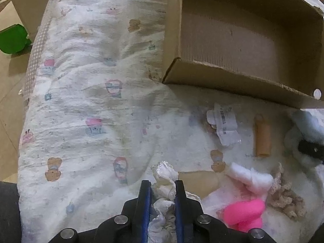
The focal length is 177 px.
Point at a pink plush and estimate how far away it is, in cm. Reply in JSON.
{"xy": [244, 213], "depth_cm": 15.1}
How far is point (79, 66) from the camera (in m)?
0.201
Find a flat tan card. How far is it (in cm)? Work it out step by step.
Pixel: (201, 181)
Edge pixels: (202, 170), (202, 199)
Apparent size = 199 - 170 = 29 px
True size ≈ 3.1 cm
Distance = focal length * true size / apparent size = 177 * 3.1 / 29 = 18.9 cm
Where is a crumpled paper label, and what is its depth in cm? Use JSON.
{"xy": [224, 122], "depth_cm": 20.8}
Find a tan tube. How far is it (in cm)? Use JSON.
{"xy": [262, 136], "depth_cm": 21.7}
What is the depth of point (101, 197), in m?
0.173
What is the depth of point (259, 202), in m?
0.159
